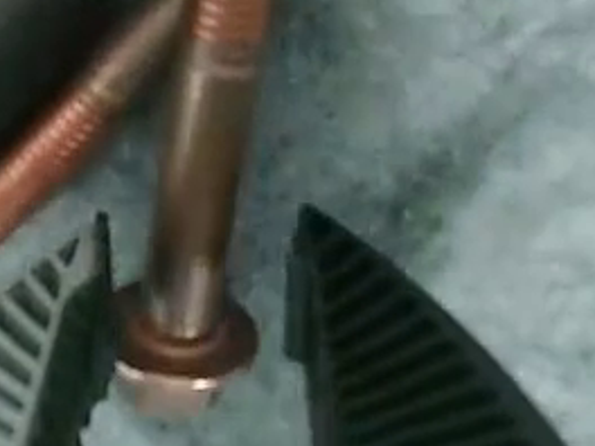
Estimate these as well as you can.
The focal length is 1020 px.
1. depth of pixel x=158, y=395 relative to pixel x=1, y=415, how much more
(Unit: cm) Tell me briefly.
3.0 cm more distance.
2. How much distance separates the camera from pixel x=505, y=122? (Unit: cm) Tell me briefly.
Close to 12.4 cm.
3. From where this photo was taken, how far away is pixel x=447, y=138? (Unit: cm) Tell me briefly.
Around 12.5 cm.
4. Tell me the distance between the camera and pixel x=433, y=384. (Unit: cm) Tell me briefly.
About 9.8 cm.
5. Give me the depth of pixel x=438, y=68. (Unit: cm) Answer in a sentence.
Pixel x=438, y=68 sits about 12.2 cm away.
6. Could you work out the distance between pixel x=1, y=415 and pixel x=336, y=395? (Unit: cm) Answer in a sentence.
I'd say 3.1 cm.
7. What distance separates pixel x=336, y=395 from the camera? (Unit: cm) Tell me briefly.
9.8 cm, roughly.
